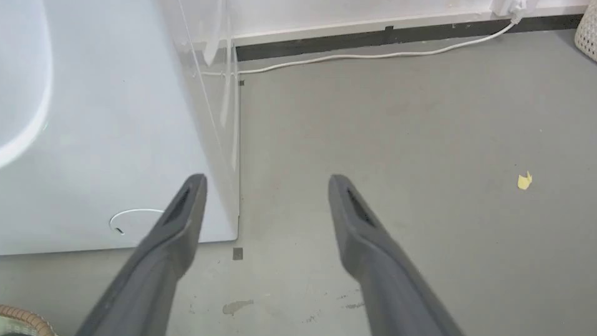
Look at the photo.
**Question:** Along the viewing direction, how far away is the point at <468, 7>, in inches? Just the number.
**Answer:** 30.9

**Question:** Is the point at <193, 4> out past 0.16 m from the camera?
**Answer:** Yes.

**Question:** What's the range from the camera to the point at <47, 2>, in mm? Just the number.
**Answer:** 170

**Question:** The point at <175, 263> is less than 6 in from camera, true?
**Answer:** Yes.

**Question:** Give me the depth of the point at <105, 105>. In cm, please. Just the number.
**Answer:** 23.6

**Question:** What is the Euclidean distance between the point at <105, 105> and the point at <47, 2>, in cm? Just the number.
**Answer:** 8.4

